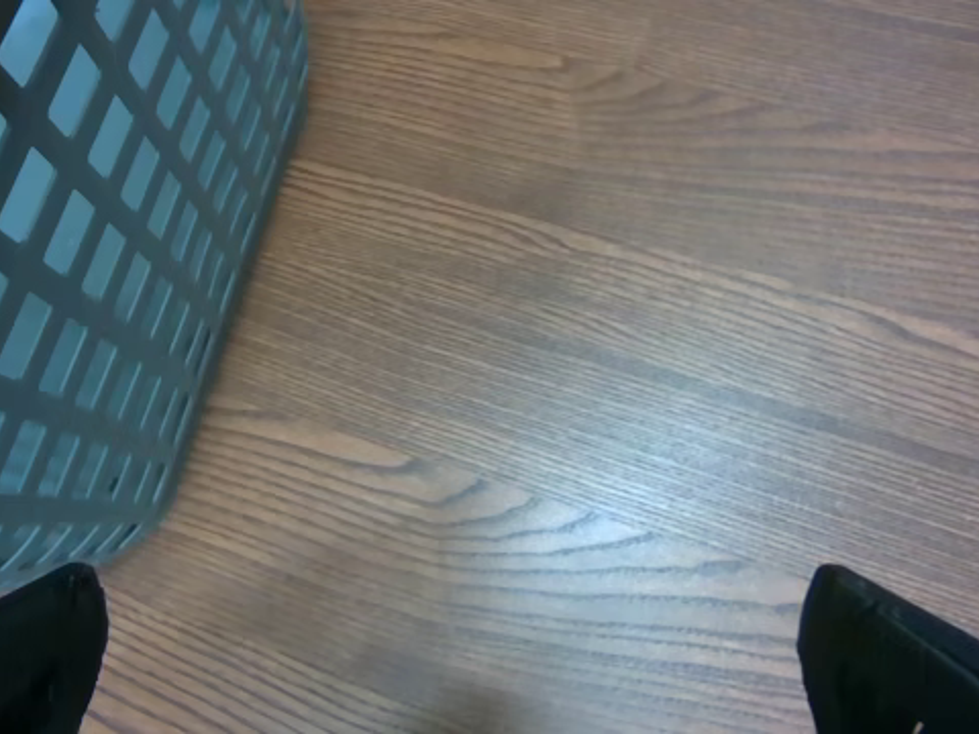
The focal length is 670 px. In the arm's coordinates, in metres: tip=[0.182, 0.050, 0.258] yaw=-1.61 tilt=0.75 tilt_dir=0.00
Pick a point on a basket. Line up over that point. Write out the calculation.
Basket: at (41, 141)
Where the gripper would land: (459, 580)
Offset right in the picture ≈ -0.116 m
Offset up in the picture ≈ 0.119 m
Picture right, in the arm's axes = (cos(yaw), sin(yaw)) = (cos(-1.61), sin(-1.61)) = (-0.039, -0.999)
Picture up, in the arm's axes = (-sin(yaw), cos(yaw)) = (0.999, -0.039)
Move = offset right * picture right + offset up * picture up = -0.116 * (-0.039, -0.999) + 0.119 * (0.999, -0.039) = (0.123, 0.111) m
Goal = tip + move = (0.182, 0.050) + (0.123, 0.111) = (0.305, 0.161) m
Distance to move = sqrt(0.123^2 + 0.111^2) = 0.166 m
Lined up already (within 0.02 m)? 0.166 >= 0.02, so no
